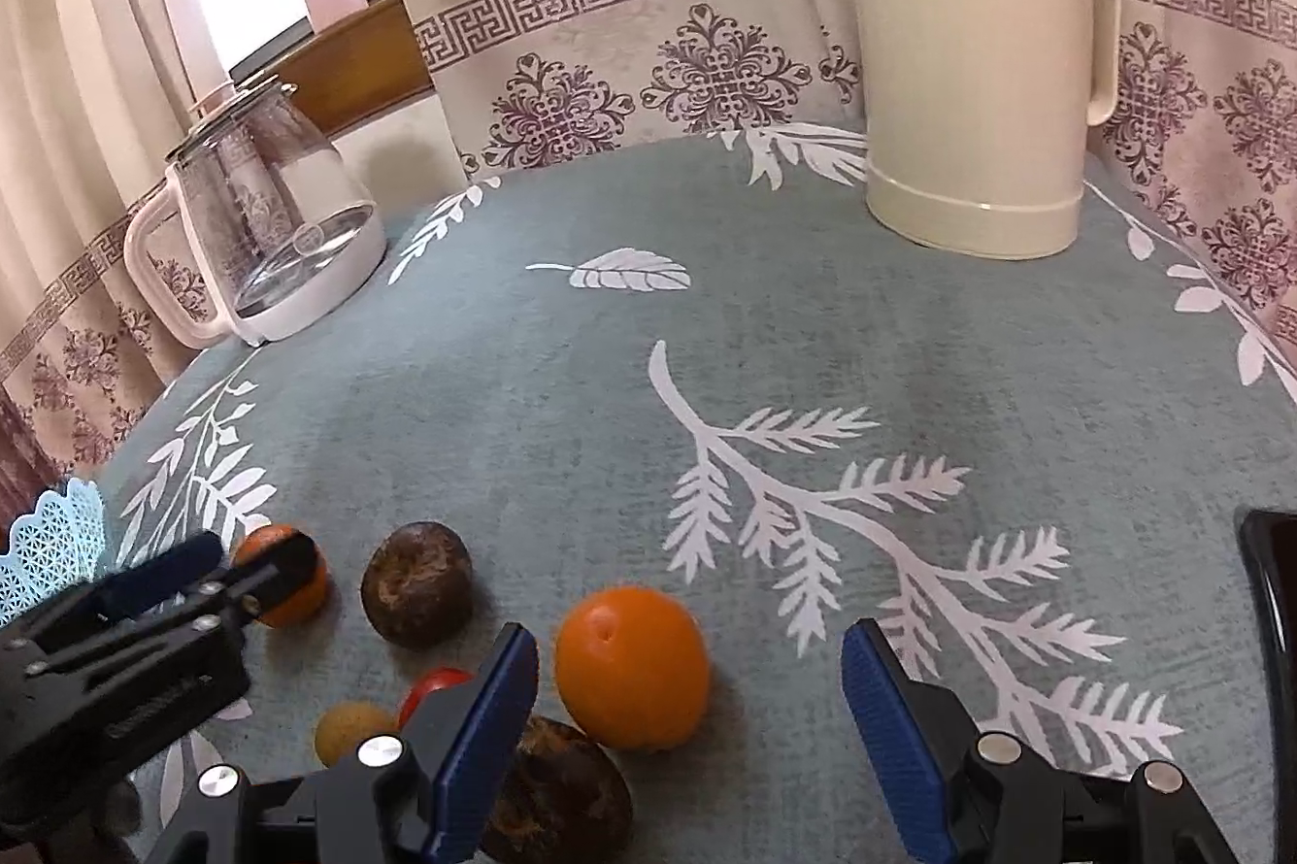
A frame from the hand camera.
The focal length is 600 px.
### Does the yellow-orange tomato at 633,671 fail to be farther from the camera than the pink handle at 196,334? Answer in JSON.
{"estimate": "yes"}

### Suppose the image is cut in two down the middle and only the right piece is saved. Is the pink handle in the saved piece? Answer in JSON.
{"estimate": "no"}

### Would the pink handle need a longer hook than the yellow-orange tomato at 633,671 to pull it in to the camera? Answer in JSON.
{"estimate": "yes"}

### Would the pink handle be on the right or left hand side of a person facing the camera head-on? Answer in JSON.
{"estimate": "right"}

